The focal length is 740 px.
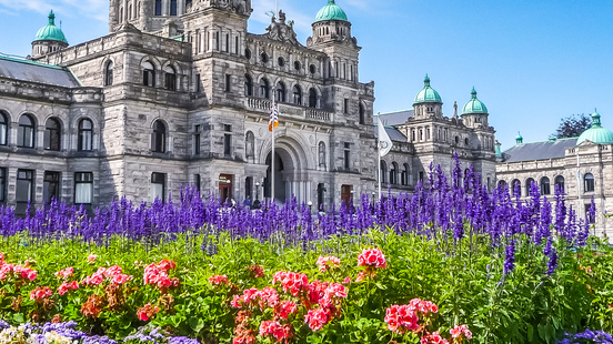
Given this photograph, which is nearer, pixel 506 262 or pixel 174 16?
pixel 506 262

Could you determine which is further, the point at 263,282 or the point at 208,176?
the point at 208,176

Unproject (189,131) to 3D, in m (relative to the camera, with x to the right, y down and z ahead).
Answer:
(-6.78, -2.36, 42.53)

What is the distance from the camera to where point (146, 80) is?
136ft

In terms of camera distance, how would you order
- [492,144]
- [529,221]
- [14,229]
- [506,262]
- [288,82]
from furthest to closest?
[492,144] > [288,82] > [14,229] > [529,221] > [506,262]

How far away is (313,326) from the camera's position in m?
7.02

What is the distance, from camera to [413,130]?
67539 millimetres

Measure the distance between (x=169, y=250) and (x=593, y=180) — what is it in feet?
237

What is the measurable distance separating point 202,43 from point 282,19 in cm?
866

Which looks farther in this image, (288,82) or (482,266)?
(288,82)

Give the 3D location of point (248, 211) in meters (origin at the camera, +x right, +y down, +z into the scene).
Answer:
(-1.29, 0.86, 16.34)

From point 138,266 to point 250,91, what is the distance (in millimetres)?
37235

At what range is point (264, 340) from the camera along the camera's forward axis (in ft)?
24.6

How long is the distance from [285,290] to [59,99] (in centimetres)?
3576

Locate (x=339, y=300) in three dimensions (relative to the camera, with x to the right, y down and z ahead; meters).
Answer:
(0.33, 1.27, 7.39)

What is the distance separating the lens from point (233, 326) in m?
8.37

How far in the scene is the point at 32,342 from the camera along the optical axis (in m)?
8.23

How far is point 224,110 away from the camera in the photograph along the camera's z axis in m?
42.0

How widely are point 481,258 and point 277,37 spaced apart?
41.8 metres

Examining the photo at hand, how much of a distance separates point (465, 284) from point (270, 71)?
40.4 metres

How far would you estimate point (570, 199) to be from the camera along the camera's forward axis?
78.2 m

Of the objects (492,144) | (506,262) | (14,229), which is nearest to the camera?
(506,262)

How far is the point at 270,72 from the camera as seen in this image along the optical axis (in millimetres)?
47080
